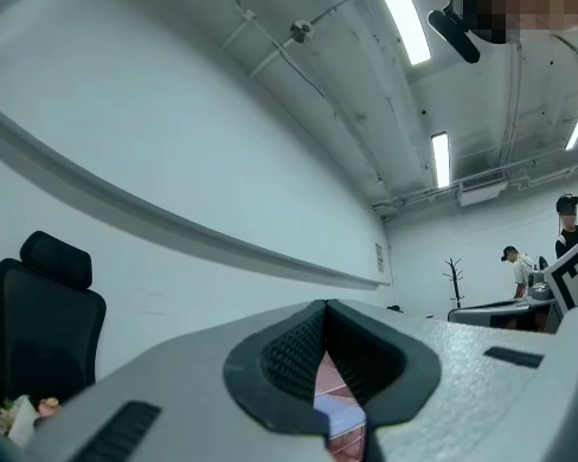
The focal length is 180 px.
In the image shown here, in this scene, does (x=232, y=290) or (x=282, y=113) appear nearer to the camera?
(x=232, y=290)

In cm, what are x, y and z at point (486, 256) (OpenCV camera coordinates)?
(401.2, 66.6, 237.3)

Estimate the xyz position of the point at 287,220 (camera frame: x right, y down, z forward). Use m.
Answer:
(-0.017, -0.087, 1.569)

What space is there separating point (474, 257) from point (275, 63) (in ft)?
15.749

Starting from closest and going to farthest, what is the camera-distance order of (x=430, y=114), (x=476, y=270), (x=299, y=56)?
(x=299, y=56), (x=430, y=114), (x=476, y=270)

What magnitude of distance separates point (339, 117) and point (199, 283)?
208.7 cm

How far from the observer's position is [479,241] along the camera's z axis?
99.72 inches

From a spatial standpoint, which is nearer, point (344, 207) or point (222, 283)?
point (222, 283)

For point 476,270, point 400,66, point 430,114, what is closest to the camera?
point 400,66

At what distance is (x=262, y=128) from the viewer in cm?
153.1

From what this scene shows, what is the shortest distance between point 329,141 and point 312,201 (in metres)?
1.042

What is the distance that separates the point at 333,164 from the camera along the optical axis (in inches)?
100.00

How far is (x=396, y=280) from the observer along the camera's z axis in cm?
355.1

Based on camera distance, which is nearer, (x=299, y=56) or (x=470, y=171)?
(x=299, y=56)

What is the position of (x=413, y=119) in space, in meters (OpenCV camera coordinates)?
(1.595, -1.465, 1.705)

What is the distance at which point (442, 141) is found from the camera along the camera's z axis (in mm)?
1514

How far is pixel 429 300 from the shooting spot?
2973 mm

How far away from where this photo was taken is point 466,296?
2.489 metres

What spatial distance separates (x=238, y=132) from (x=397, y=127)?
7.225 ft

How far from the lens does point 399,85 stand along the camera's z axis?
1369 mm

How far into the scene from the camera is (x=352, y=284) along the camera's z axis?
250.2 cm

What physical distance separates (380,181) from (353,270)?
1.528m

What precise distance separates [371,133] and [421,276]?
3175 mm
